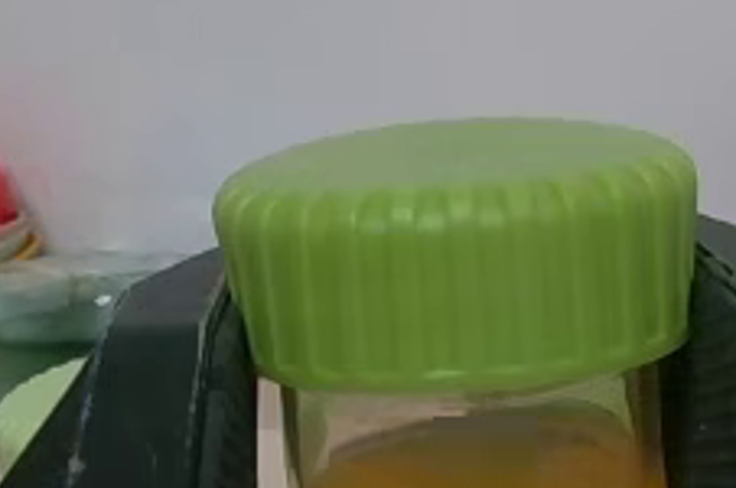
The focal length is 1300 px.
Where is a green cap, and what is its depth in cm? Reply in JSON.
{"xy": [434, 255], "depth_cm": 7.5}
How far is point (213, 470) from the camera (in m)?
0.068
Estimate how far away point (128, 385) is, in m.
0.075
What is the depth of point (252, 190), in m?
0.084
